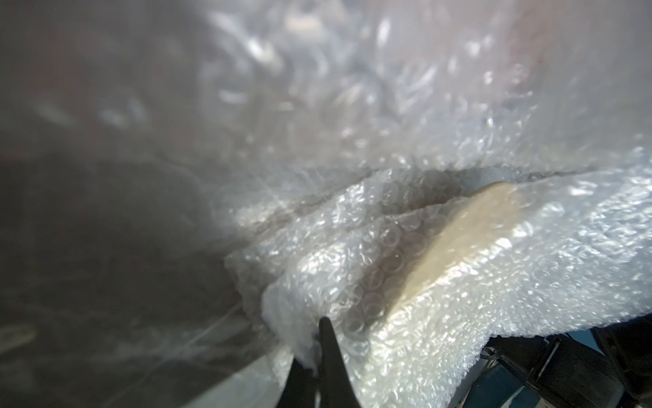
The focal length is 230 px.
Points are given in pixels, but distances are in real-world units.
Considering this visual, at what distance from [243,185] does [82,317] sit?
0.04 meters

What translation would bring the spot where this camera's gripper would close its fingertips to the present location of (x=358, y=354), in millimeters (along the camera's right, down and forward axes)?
(18, 16, 10)

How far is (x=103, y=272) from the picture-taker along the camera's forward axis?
4.9cm

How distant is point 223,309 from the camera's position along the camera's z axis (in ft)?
0.23

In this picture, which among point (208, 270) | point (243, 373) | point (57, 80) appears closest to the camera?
point (57, 80)

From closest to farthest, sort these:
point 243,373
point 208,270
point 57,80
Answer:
point 57,80 < point 208,270 < point 243,373

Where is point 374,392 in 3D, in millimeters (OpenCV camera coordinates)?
(30, 97, 123)

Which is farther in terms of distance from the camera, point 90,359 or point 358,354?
point 358,354

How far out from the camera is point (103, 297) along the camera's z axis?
0.166ft

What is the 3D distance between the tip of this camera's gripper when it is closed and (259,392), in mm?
35

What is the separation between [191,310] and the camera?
2.54 inches

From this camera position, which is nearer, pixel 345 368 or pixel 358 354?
pixel 345 368

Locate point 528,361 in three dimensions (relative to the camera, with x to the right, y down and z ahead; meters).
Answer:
(0.310, 0.221, 0.336)

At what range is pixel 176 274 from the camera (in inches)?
2.30

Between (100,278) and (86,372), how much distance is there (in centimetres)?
2.4

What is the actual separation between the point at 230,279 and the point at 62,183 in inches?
1.65

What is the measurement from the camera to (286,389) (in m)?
0.06

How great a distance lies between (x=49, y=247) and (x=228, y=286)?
1.51 inches

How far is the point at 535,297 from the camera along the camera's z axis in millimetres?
158

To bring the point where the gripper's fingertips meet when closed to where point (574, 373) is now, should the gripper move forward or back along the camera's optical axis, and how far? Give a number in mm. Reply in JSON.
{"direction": "forward", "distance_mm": 205}

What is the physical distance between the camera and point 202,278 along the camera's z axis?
6.3cm

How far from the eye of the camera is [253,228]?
6.7 cm

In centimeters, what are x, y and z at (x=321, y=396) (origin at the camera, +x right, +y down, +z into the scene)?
(0.1, 5.0, 6.3)

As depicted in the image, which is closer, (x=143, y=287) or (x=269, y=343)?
(x=143, y=287)

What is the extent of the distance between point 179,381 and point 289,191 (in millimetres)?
65

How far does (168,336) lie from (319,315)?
0.163ft

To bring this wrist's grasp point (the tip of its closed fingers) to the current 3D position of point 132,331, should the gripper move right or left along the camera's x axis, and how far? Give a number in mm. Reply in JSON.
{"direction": "left", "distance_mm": 47}
